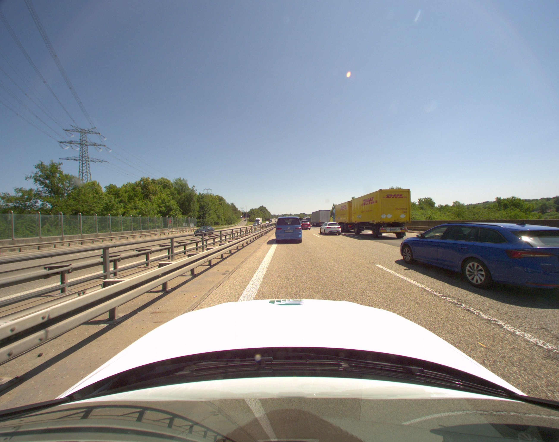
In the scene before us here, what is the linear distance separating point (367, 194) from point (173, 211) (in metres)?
44.5

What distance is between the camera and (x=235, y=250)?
10.7m

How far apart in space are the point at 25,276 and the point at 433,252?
9.32 metres

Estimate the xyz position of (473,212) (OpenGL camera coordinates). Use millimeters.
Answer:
(50444, 2014, -55515)

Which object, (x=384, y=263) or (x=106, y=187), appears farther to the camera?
(x=106, y=187)

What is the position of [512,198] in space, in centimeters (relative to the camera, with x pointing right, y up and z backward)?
(8016, 735, -7319)

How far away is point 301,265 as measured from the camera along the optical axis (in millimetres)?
7311

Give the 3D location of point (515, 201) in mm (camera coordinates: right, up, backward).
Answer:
(78561, 6193, -70829)

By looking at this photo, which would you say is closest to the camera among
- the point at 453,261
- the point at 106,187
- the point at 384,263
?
the point at 453,261

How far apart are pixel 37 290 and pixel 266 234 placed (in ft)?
63.5

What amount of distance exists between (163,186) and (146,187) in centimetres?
1466

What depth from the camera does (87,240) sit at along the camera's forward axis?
2382 centimetres

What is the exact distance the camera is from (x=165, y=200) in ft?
160

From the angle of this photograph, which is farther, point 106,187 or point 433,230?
point 106,187

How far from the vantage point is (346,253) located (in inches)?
385

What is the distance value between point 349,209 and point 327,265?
20.0 meters

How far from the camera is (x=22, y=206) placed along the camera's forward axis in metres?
41.7

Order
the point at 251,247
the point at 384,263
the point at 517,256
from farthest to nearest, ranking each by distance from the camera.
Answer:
the point at 251,247 → the point at 384,263 → the point at 517,256

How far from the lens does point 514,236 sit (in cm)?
408

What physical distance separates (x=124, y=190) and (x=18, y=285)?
241ft

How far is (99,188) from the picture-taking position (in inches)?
2102

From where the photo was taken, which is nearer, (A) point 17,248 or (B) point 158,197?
(A) point 17,248

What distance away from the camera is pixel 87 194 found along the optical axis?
48376mm
